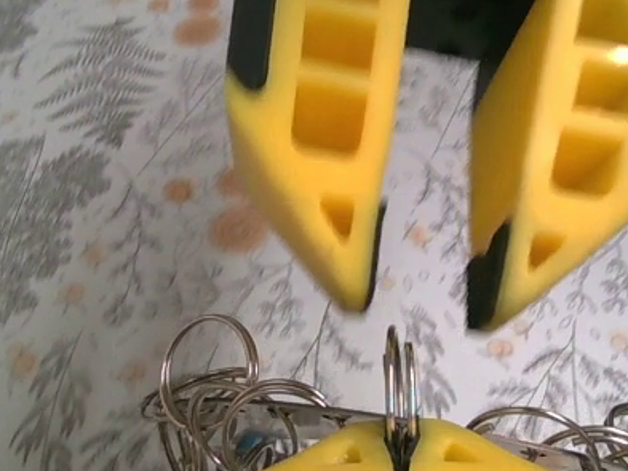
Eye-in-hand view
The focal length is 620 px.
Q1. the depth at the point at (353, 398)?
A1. 33.1 cm, roughly.

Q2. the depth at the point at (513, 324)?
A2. 34.4 cm, roughly.

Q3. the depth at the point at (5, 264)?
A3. 41.0 cm, roughly.

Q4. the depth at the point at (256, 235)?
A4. 40.1 cm, roughly.

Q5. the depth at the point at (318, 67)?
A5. 9.3 cm, roughly.

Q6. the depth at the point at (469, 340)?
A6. 34.2 cm, roughly.

